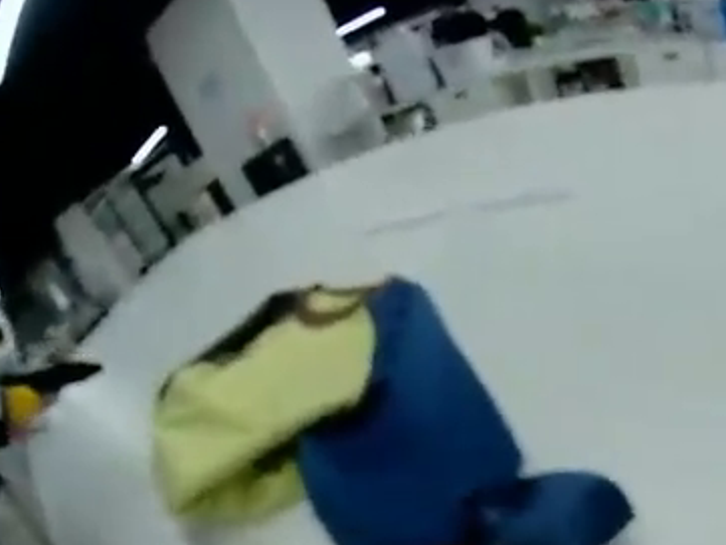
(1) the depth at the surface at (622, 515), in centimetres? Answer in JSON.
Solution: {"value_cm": 10.7}
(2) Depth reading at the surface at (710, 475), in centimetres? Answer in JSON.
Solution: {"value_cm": 12.2}
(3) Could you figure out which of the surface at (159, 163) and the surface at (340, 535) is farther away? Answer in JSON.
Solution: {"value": "surface at (159, 163)"}
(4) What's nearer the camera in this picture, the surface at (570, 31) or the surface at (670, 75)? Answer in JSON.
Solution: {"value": "surface at (670, 75)"}
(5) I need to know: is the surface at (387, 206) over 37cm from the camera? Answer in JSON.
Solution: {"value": true}
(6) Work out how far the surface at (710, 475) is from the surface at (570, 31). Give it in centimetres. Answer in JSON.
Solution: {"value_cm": 626.1}
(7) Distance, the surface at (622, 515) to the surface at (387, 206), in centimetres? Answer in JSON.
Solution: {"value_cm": 60.5}
